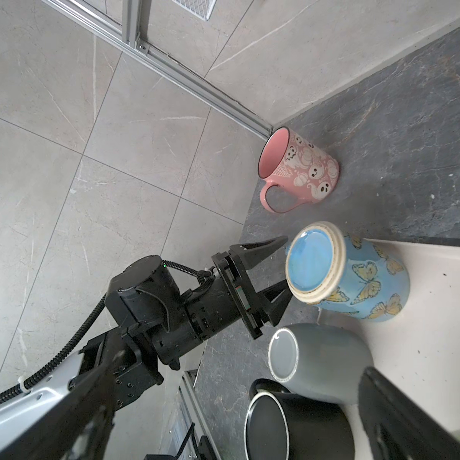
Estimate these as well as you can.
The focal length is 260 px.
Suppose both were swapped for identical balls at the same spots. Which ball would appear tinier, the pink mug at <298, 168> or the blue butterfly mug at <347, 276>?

The pink mug

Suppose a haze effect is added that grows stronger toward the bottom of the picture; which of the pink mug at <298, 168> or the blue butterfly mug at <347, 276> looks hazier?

The blue butterfly mug

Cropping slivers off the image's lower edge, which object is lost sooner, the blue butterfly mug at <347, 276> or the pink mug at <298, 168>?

The blue butterfly mug

